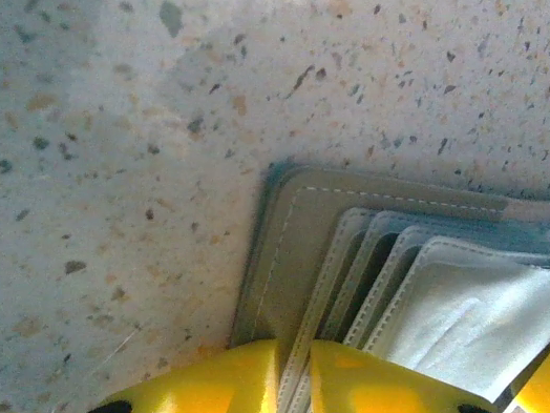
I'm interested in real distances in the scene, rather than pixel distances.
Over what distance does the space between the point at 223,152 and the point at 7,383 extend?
5.1 cm

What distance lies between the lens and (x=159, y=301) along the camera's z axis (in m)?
0.075

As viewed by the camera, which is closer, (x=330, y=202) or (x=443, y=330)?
(x=330, y=202)

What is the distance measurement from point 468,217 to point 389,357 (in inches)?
1.78

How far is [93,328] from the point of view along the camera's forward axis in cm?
7.1

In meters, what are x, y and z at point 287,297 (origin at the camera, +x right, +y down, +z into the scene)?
(0.003, 0.020, 0.088)

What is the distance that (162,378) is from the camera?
70 mm

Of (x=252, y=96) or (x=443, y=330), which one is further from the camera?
(x=443, y=330)

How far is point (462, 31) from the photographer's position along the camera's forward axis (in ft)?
0.294

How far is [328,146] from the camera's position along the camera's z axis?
8.2 cm

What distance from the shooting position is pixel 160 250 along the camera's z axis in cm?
7.1

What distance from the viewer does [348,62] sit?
0.077 meters

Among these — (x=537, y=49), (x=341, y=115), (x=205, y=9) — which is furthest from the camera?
(x=537, y=49)

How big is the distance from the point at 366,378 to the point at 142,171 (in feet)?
0.166

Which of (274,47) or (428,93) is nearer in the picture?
(274,47)

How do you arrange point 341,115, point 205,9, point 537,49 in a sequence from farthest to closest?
point 537,49, point 341,115, point 205,9

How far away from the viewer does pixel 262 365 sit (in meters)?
0.075

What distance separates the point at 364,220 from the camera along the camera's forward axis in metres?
0.090

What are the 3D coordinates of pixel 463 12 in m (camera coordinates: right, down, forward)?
(0.041, -0.042, 0.087)

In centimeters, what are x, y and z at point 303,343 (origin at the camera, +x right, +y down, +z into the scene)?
(0.7, 3.1, 9.3)

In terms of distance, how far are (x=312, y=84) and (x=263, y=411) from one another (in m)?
0.057

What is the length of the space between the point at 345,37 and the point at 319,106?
0.013 meters
